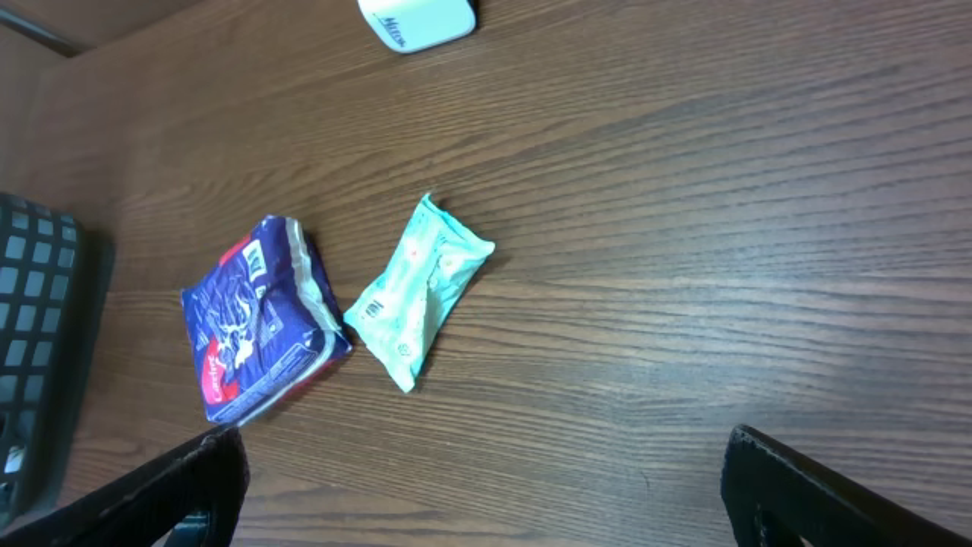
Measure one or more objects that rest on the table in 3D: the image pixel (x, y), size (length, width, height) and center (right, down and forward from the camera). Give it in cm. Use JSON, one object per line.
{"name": "light blue packet", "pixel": [400, 315], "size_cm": [12.0, 7.4, 3.6], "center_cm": [-4.7, 1.5, 36.6]}

